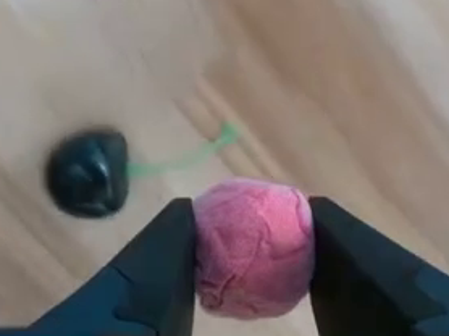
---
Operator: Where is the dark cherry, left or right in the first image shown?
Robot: Left.
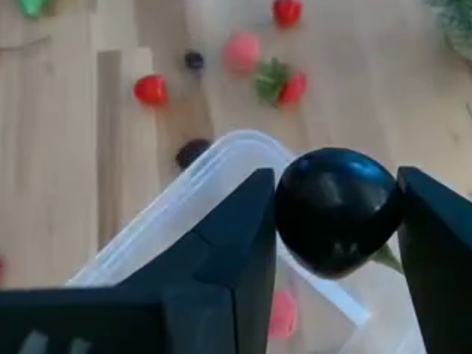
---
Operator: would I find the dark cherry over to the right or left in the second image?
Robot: Right.
